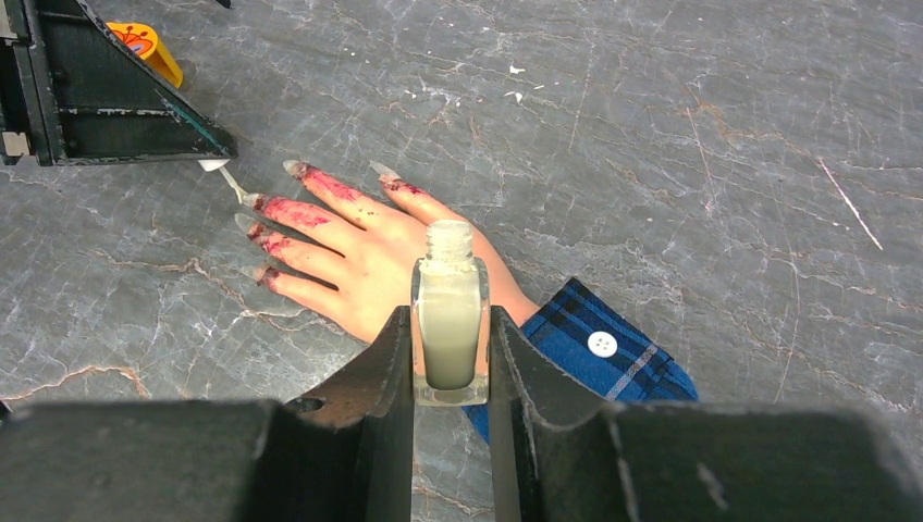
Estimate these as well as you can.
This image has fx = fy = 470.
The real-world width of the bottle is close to 0.8 inches.
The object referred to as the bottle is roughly 2.2 inches long.
